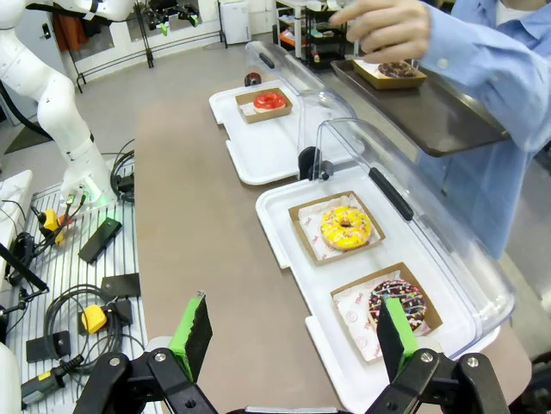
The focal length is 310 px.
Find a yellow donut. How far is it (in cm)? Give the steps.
Location: (345, 226)
Edges: (321, 228), (370, 228)
Span in pixels = 370 - 321 = 49 px
Actual span ≈ 9.0 cm
Depth = focal length · actual span / span in pixels = 310 · 9.0 / 49 = 56.9 cm
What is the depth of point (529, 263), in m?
1.40
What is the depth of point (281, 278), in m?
0.53
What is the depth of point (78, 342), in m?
0.59
